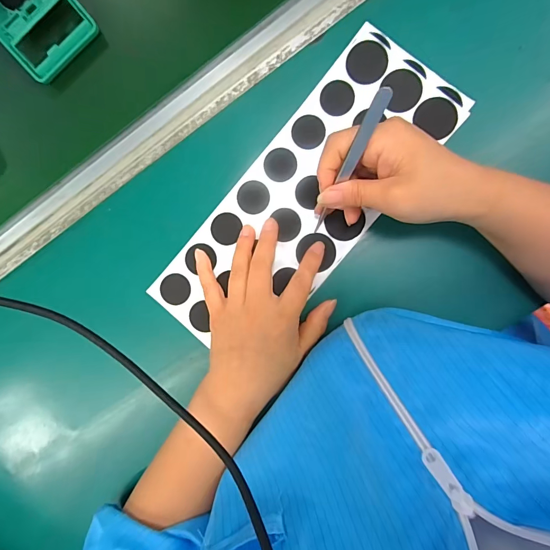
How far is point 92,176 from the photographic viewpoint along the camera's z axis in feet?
1.116

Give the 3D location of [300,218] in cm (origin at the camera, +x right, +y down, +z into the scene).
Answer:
(2.2, -5.0, 31.3)

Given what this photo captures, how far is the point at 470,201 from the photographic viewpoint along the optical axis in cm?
23.7

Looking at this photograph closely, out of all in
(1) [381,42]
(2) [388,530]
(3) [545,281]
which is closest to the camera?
(2) [388,530]

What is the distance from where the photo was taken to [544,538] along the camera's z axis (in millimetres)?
148

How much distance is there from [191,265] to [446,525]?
0.260 metres

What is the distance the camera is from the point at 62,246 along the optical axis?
0.343m

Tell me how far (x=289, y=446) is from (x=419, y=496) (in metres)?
0.093

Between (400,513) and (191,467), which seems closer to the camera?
(400,513)

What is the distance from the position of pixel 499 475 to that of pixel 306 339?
15.4 cm

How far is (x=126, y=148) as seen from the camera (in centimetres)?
33.6

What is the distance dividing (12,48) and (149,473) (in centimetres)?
41.0

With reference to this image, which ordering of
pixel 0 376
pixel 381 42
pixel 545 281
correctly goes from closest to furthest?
pixel 545 281, pixel 381 42, pixel 0 376

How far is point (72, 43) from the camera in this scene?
336mm

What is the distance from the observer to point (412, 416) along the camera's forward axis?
0.712 feet

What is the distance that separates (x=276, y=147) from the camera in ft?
1.028

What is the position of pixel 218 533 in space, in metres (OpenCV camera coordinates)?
(-0.038, 0.171, 0.231)

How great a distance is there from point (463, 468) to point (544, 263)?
0.517 ft

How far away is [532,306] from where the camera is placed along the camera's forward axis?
0.976 ft

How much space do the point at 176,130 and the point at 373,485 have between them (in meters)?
0.327

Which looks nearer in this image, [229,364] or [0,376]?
[229,364]

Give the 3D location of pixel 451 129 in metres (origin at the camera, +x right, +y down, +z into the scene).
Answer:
(0.149, -0.122, 0.295)

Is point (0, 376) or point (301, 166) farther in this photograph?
point (0, 376)
